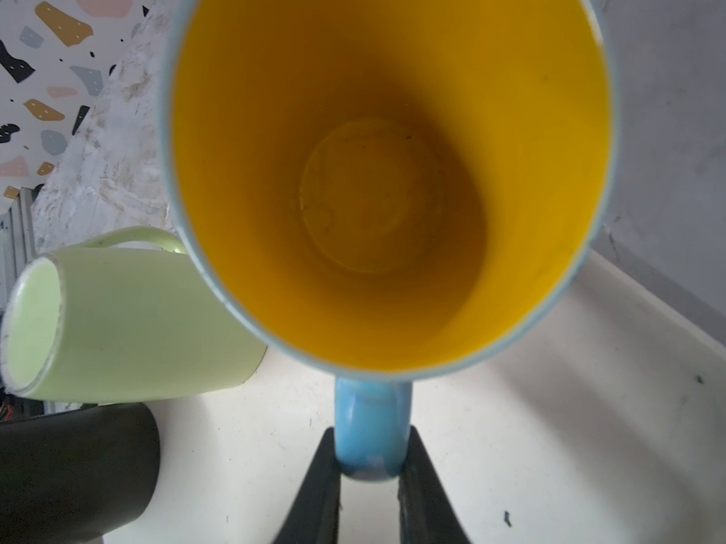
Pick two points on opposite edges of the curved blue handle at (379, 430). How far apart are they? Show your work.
Actual span ≈ 1.9 cm
Edges: (334, 427), (409, 432)
Span in the image = √((409 - 334)² + (432 - 427)²) = 75 px
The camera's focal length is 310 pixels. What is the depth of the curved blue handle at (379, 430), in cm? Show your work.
Distance = focal length · actual span / span in the image = 310 · 1.9 / 75 = 7.9 cm
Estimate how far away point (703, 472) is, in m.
0.108
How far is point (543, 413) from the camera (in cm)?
13.2
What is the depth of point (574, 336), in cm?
13.2
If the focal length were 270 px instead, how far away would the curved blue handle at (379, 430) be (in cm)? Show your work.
Distance = focal length · actual span / span in the image = 270 · 1.9 / 75 = 6.8 cm
